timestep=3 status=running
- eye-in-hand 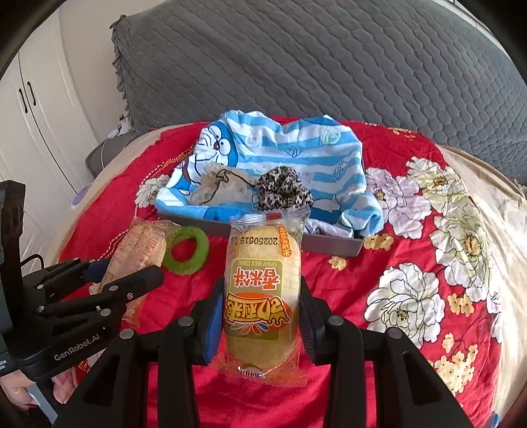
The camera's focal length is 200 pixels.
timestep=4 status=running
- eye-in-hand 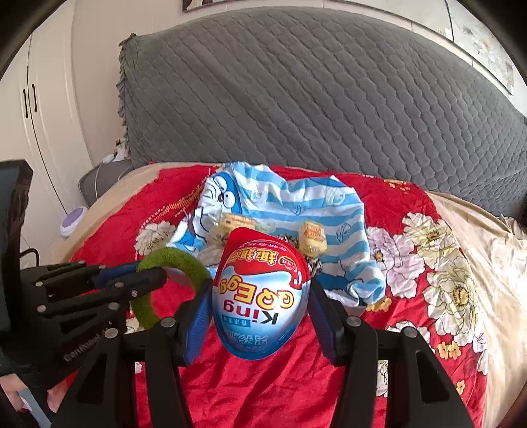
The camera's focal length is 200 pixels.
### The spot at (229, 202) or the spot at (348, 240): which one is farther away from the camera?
spot at (229, 202)

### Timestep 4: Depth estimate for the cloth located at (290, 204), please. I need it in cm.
37.7

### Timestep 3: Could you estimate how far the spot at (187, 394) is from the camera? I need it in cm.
4.0

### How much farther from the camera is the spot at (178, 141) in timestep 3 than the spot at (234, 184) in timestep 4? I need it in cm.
7.8

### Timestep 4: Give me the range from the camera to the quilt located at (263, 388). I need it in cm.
18.1

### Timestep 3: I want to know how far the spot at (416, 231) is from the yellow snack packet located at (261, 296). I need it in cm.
24.8

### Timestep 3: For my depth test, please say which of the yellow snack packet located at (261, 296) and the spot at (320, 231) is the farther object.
spot at (320, 231)

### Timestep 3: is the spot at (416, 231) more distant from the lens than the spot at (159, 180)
no

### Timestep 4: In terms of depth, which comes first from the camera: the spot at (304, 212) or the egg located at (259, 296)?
egg located at (259, 296)

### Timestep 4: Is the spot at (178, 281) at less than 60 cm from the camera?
yes

